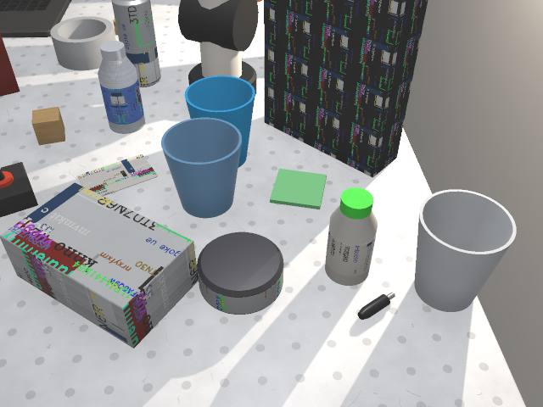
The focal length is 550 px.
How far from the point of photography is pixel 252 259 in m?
0.54

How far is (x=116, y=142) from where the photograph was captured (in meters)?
0.74

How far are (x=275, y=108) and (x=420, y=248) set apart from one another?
32.1cm

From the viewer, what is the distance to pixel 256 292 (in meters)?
0.52

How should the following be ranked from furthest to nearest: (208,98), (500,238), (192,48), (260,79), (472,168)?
(472,168) → (192,48) → (260,79) → (208,98) → (500,238)

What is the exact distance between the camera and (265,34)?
0.69 meters

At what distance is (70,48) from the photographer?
2.836 ft

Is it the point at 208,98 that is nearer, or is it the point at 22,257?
the point at 22,257

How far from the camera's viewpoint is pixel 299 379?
48.4cm

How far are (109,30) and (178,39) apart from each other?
13.0 cm

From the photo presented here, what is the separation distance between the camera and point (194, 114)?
0.64 meters

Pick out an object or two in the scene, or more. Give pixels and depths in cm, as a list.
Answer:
- card [118,175]: 69.0 cm
- tile [299,188]: 66.7 cm

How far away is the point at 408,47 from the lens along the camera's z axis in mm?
598

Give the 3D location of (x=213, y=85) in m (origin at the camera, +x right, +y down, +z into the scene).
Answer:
(-0.072, -0.147, 0.690)

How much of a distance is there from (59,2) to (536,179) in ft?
3.23

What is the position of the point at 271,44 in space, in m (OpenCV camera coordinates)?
(-0.001, -0.199, 0.694)

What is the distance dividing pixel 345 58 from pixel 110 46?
11.73 inches
